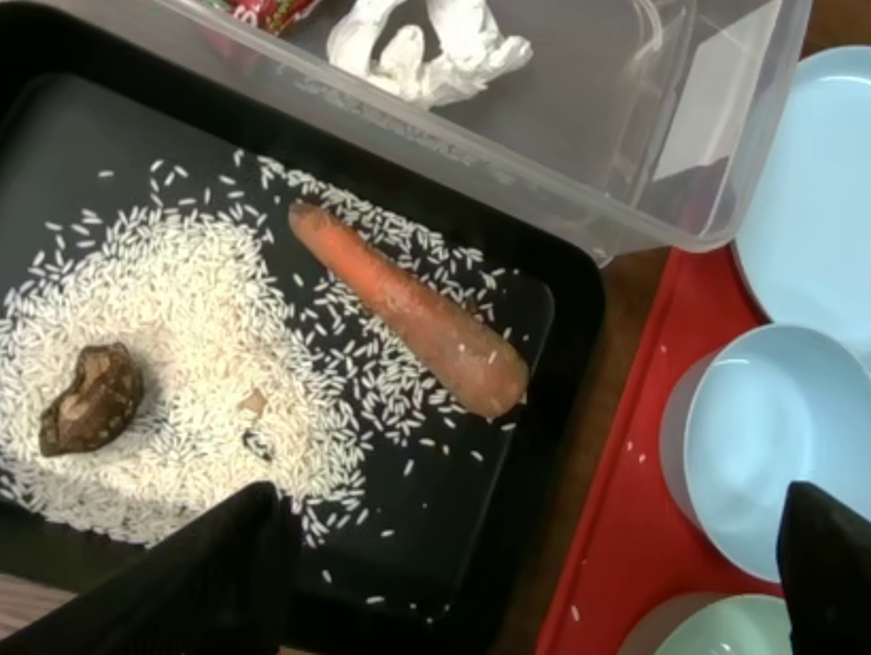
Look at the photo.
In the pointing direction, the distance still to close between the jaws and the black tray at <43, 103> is 21.4 cm.
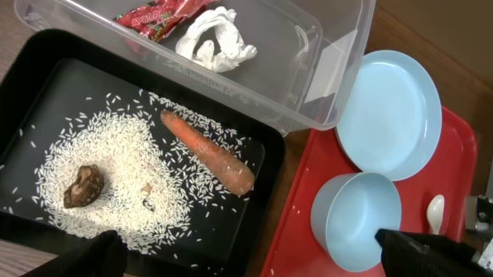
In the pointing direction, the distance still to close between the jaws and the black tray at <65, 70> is 21.6 cm.
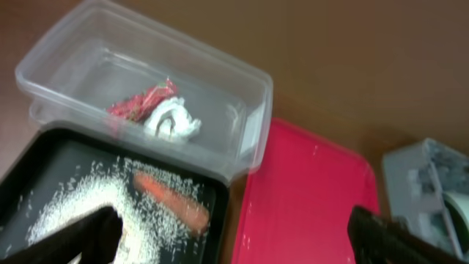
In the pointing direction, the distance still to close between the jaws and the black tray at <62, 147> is 22.4 cm.
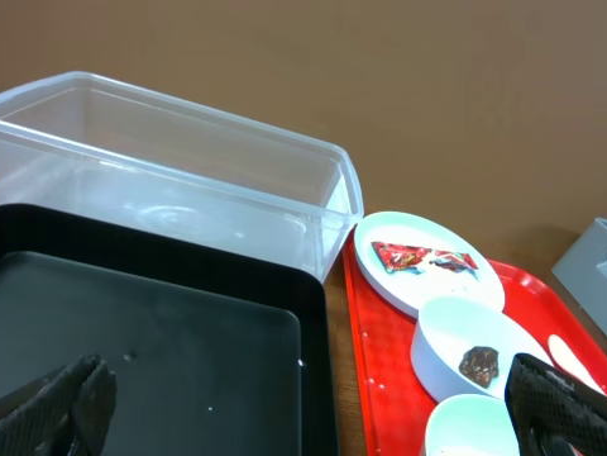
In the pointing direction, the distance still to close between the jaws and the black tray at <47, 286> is 18.9 cm.
